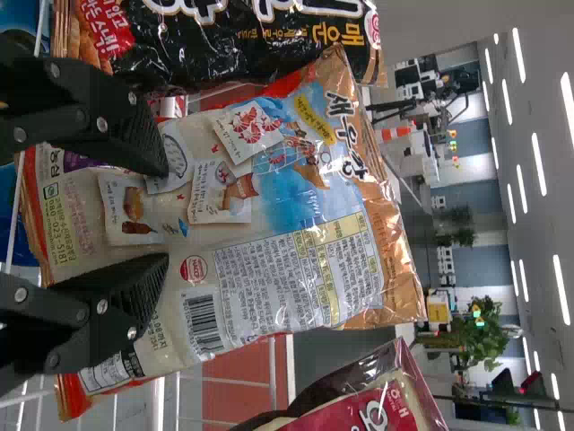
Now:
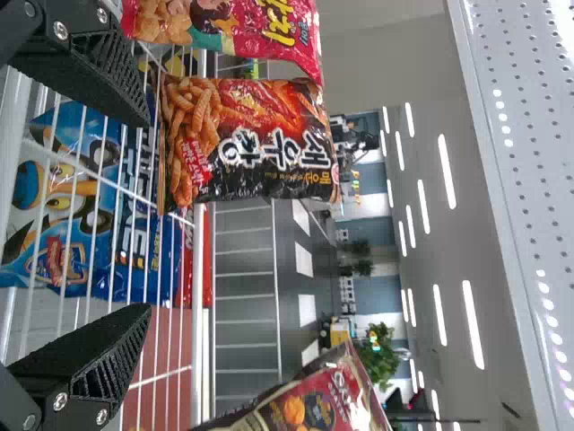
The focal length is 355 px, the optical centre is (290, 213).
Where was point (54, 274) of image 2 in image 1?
out of view
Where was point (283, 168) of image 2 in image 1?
[269, 17]
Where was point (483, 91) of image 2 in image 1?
out of view
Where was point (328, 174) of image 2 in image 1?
[359, 28]
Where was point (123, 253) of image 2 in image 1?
hidden
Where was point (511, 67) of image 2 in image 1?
out of view
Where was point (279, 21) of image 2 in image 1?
out of view
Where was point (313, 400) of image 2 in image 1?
out of view
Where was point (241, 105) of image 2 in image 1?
out of view
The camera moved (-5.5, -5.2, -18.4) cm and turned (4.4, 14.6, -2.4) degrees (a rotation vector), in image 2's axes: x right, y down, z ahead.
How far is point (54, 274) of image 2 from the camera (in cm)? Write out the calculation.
Same point in image 1: out of view, so can't triangulate
Depth by eye ≈ 36.9 cm
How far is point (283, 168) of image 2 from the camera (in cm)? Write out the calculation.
Same point in image 1: (269, 17)
Lens distortion: small
Without the rotation = (269, 17) rotated by (-4.4, -14.6, 2.4) degrees = (185, 41)
Shift in y = 41 - 168 = -127 px
Pixels from centre = 41 - 213 = -172 px
Depth = (focal length · move down - pixels from centre · move ahead) / shift = (355 · (-5.2) - (-172) · (-18.4)) / (-127) = (-1846 - 3164.8) / (-127) = -5010.8 / (-127) = 39.5 cm
